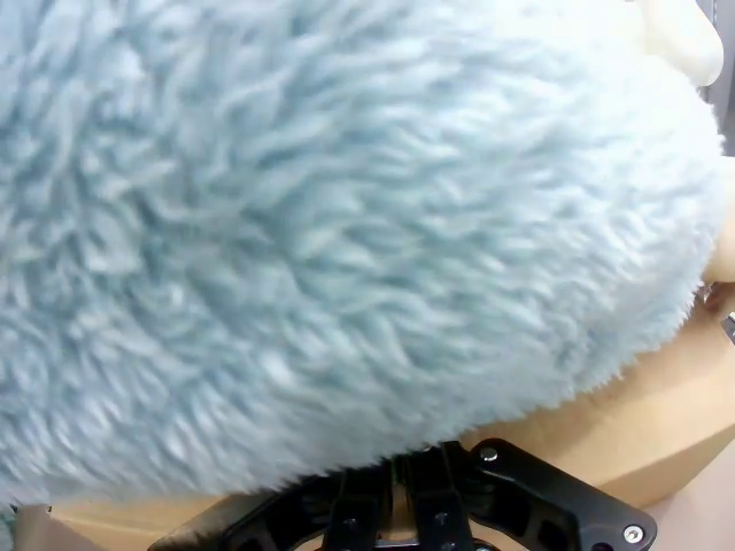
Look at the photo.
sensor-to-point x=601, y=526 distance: 68mm
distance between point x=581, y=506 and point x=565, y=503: 4mm
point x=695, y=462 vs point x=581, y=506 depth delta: 82mm
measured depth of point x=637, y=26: 433mm
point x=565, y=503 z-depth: 77mm
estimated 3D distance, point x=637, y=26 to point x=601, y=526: 660mm
